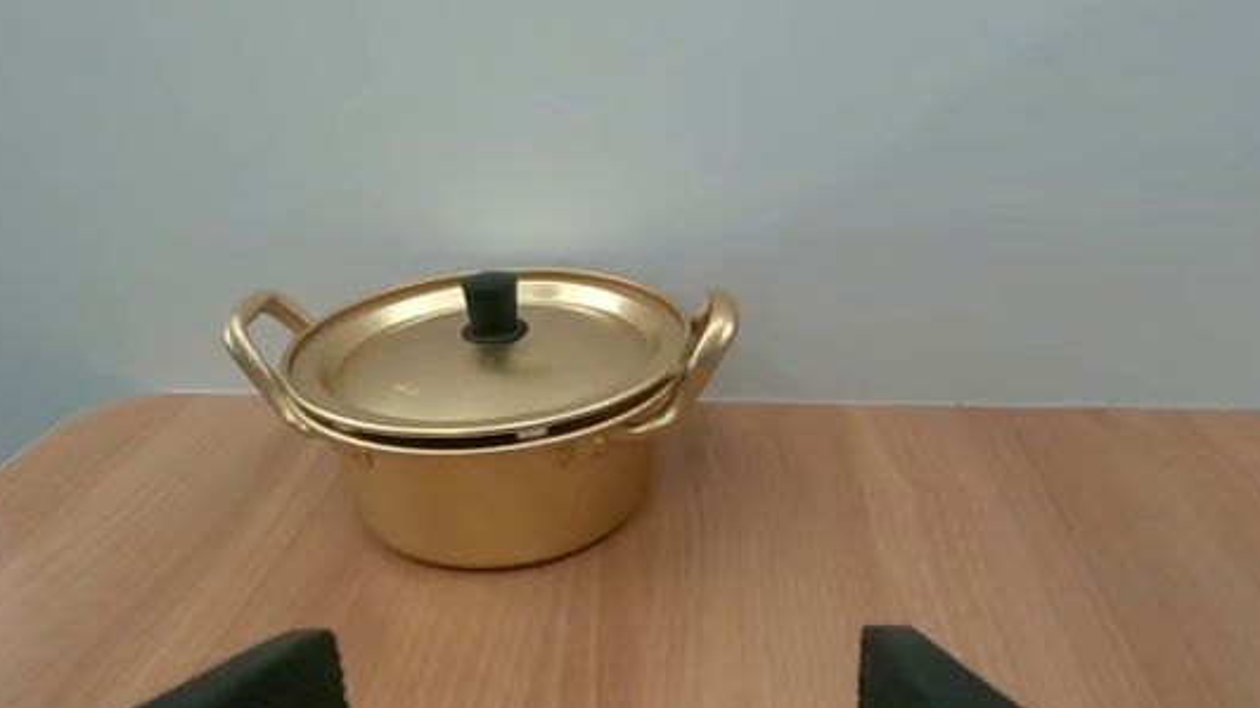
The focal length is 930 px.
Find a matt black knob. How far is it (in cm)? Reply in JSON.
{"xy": [491, 304], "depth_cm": 36.7}
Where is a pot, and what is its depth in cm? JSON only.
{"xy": [496, 505], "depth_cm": 34.1}
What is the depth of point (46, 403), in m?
0.52
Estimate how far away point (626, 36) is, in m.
0.41
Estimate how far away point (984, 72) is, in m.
0.42
